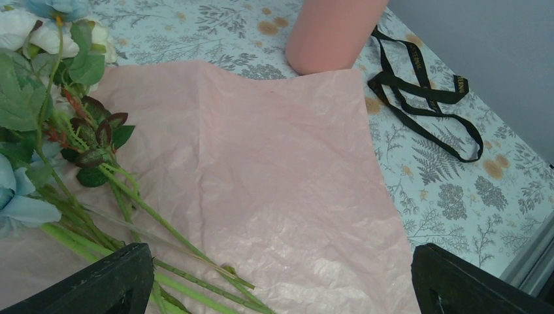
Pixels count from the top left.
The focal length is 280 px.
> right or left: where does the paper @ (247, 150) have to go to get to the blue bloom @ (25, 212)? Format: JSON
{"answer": "left"}
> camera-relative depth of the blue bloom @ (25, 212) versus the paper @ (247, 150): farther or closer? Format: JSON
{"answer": "closer"}
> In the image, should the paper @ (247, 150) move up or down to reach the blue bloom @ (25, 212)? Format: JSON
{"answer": "down"}
